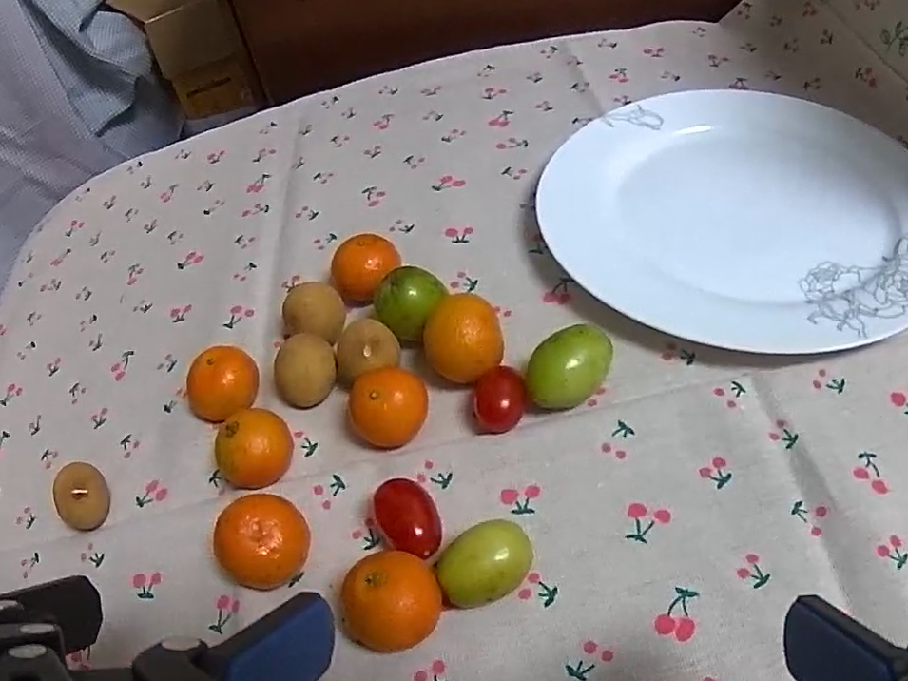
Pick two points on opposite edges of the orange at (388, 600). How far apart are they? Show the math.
Physical size ≈ 3.1 cm
Endpoints: (373, 554), (405, 650)
Apparent size = √((405 − 373)² + (650 − 554)²) = 101 px
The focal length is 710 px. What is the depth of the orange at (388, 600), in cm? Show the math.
Distance = focal length × physical size / apparent size = 710 × 3.1 / 101 = 21.8 cm
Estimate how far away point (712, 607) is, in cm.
21.4
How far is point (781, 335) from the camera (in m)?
0.26
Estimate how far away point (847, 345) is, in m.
0.26
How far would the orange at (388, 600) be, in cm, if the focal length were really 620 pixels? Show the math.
Distance = focal length × physical size / apparent size = 620 × 3.1 / 101 = 19.0 cm
